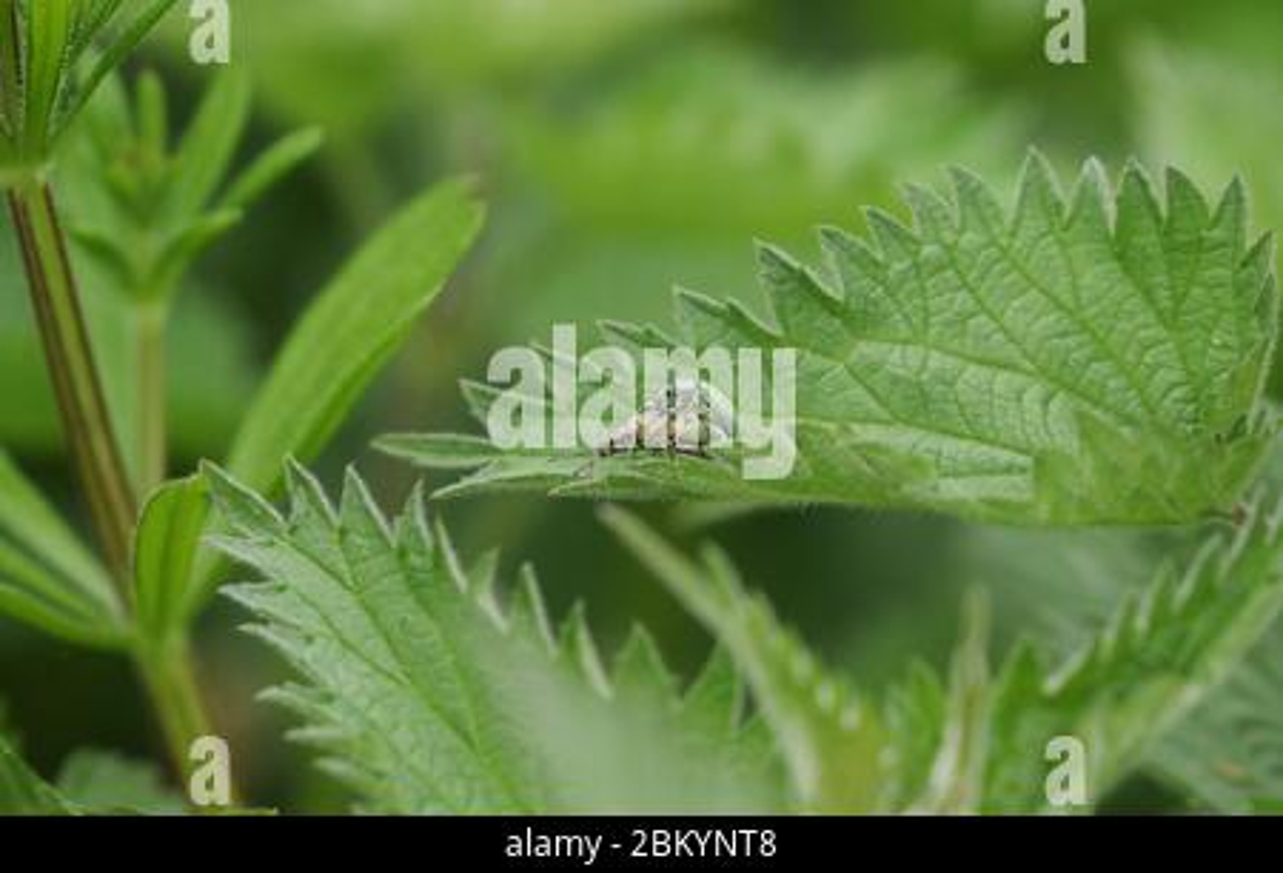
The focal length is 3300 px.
1. From the camera, how far is the green plant stem located at column 152, row 395? [millimetres] Number only.
250
2. From the camera, how far is the mating pair of weevils located at column 677, row 423? [millimetres] Number only.
213
3. From the camera, how far is the nettle leaf located at column 471, row 674? [millimetres] Number only.
220
4. From the camera, how far is the plant stem located at column 101, row 440? [millimetres] Number only.
229
